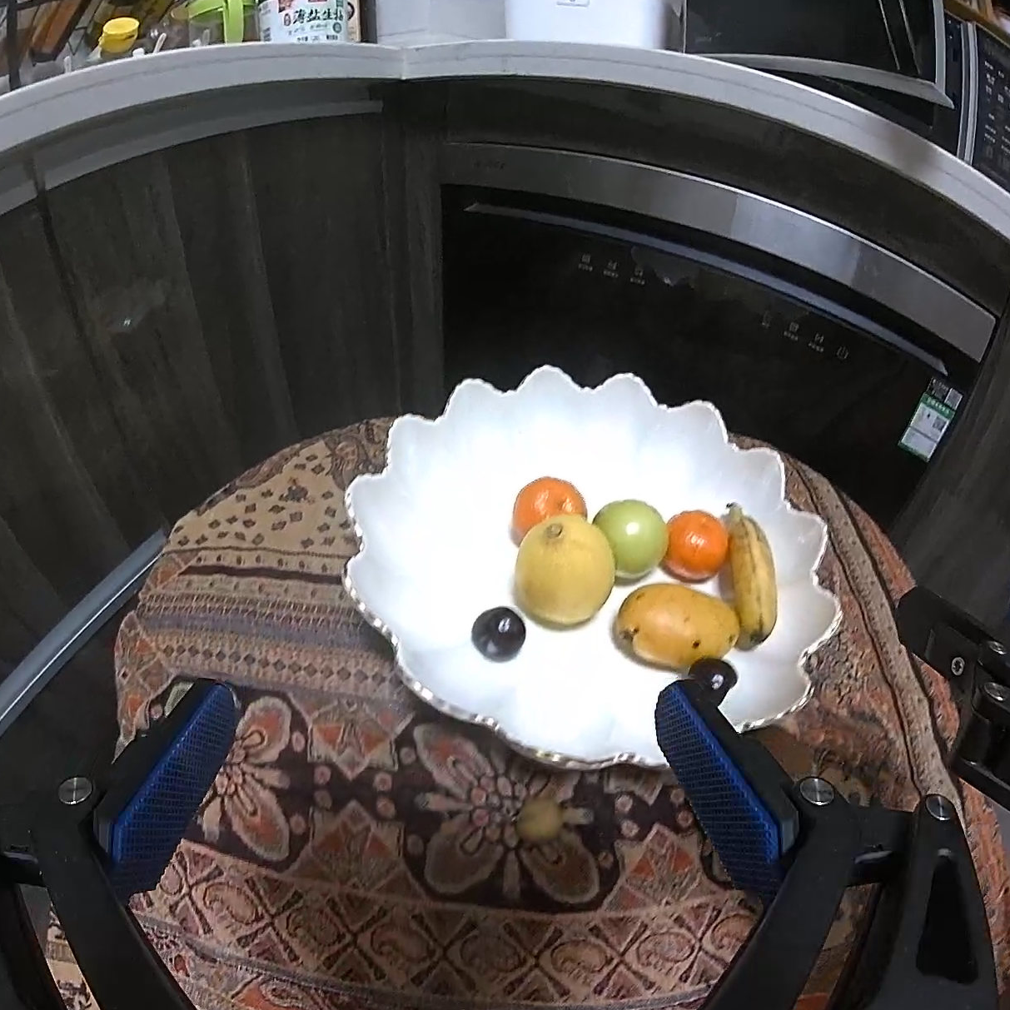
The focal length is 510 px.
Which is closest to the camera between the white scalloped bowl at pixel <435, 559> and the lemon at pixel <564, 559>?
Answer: The lemon
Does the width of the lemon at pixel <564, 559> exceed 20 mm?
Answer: Yes
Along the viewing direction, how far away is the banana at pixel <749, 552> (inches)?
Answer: 10.6 in
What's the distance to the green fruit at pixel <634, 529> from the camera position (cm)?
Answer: 28.2 cm
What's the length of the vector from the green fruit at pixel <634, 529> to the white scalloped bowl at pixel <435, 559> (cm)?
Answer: 11.9 cm
